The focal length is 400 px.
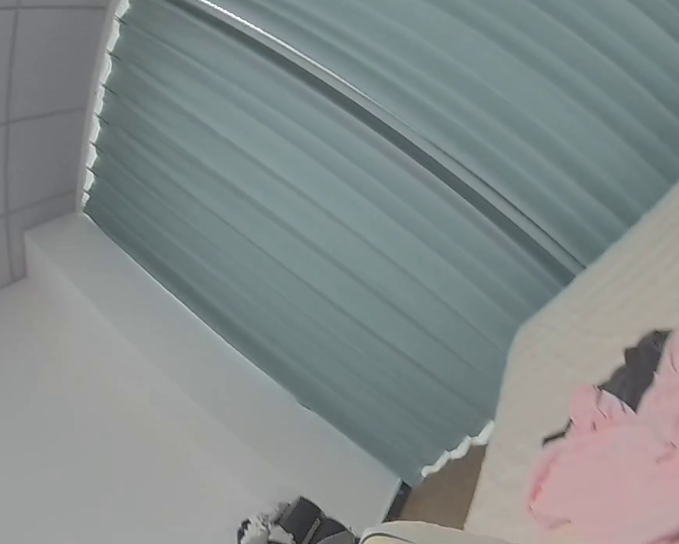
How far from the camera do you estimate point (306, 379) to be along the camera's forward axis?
222.2 centimetres

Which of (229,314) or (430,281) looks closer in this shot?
(430,281)

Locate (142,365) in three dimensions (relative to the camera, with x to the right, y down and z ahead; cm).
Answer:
(-112.2, 50.3, 212.2)

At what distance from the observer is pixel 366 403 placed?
210.6 centimetres

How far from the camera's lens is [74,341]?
2.287 meters

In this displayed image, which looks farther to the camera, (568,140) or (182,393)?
(182,393)

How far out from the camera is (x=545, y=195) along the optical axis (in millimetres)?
1367

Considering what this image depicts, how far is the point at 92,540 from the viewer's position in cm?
156.2

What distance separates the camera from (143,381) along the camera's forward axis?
2184 mm

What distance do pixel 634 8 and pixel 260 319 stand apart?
214.5 centimetres

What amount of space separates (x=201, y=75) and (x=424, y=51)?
1055 mm

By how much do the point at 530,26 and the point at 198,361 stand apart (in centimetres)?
221.9

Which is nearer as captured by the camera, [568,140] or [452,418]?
[568,140]

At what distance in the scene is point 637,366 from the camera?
50.9 centimetres

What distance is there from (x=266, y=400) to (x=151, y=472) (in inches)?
30.48

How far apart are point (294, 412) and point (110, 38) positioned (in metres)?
2.387

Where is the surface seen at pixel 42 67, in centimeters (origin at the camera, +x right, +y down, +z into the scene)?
(-152.1, -110.1, 173.9)

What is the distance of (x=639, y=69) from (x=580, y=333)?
92.1 cm

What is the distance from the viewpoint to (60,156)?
222.1cm

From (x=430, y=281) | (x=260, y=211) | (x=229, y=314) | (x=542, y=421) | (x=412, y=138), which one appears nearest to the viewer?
(x=542, y=421)

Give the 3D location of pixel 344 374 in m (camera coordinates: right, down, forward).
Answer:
(0.026, 0.536, 2.094)

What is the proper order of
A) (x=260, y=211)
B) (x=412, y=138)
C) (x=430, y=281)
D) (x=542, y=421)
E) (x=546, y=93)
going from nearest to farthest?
(x=542, y=421) < (x=546, y=93) < (x=412, y=138) < (x=430, y=281) < (x=260, y=211)

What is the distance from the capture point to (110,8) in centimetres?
185.2
